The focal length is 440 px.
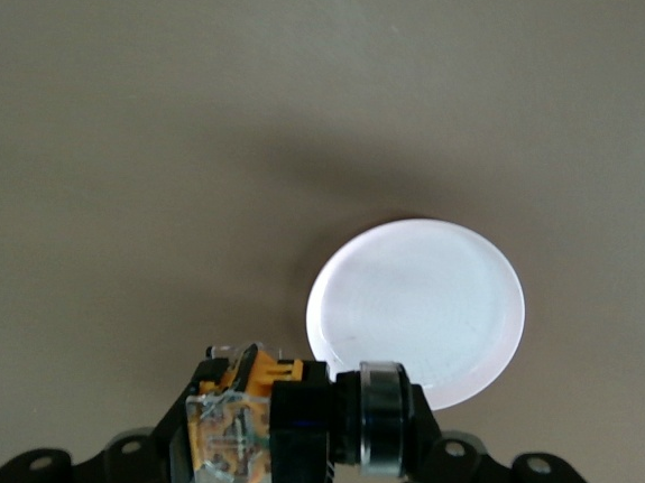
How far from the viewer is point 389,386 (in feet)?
0.424

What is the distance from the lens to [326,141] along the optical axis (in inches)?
13.48

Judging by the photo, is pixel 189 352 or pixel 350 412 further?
pixel 189 352

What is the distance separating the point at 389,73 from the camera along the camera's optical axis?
323 millimetres

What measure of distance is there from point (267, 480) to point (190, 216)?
277 millimetres

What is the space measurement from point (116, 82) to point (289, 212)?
16.6 centimetres

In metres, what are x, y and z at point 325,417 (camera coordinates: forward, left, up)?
(0.121, -0.001, -0.050)

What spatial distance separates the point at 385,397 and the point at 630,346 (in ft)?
1.215

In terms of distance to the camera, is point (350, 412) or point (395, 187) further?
point (395, 187)

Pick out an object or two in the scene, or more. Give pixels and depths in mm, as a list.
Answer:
- orange switch (277, 428): 120 mm
- pale pink plate (424, 300): 377 mm

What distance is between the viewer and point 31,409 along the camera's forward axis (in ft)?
1.450

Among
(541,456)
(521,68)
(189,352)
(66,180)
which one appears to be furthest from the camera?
(189,352)

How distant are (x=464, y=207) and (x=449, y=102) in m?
0.085

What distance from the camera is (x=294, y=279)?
38.1 cm

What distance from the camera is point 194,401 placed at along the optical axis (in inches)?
4.87

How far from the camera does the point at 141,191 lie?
0.364m

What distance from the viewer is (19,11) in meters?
0.326

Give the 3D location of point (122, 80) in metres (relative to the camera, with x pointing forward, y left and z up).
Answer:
(0.337, 0.153, 0.124)
